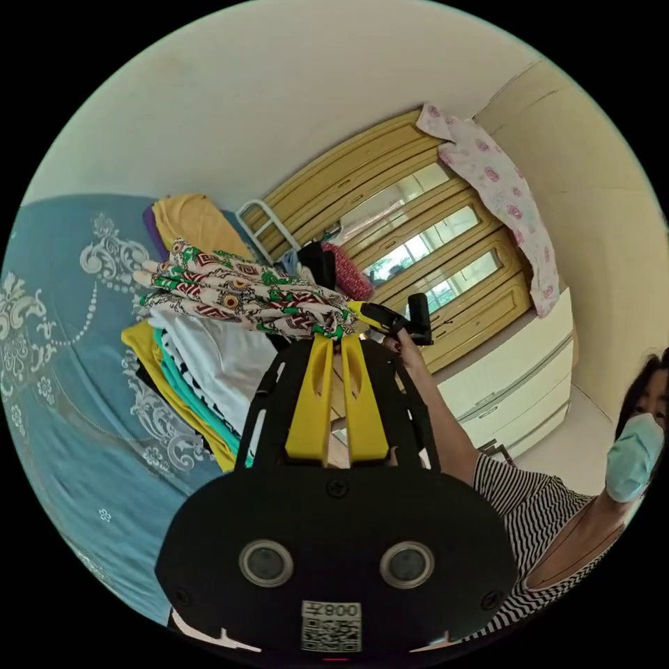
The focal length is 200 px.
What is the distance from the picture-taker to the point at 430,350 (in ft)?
5.47

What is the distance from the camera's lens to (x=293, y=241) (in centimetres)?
140.1

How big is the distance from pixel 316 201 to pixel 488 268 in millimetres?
1611

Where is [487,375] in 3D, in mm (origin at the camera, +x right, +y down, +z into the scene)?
(1553, 356, 1642)

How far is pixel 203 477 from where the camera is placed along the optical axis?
1.117ft

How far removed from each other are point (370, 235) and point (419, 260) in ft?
1.49

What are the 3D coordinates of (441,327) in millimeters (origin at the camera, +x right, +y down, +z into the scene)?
(938, -127, 1605)

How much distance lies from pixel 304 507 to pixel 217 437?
47.2 centimetres

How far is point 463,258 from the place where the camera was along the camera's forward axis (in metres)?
1.39

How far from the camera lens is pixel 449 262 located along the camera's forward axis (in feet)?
4.66

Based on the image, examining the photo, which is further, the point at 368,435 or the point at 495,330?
the point at 495,330

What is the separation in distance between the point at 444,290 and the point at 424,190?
2.864 ft

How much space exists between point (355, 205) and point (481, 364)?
1843 mm

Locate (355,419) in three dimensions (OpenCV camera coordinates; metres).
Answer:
(0.007, 0.030, 0.073)

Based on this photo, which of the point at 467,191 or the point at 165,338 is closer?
the point at 165,338

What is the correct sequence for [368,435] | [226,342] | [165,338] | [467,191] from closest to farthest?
[368,435] < [165,338] < [226,342] < [467,191]

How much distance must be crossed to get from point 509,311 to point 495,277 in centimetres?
39.5

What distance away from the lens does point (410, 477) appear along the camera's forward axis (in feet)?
0.16

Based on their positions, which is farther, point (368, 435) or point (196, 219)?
point (196, 219)

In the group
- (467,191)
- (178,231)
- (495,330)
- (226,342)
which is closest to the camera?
(226,342)

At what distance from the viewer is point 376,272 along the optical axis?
1536mm

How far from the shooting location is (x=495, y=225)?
1199 millimetres

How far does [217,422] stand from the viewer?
15.08 inches
